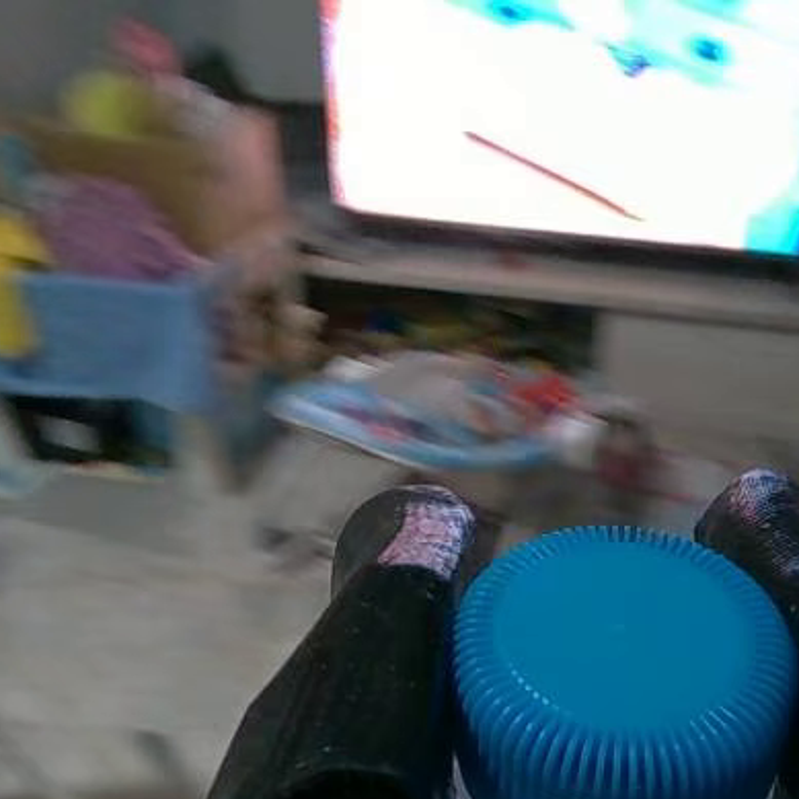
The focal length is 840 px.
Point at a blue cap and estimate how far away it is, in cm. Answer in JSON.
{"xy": [623, 662], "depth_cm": 6.4}
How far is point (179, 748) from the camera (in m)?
1.021
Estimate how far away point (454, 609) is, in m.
0.070
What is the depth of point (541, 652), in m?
0.065
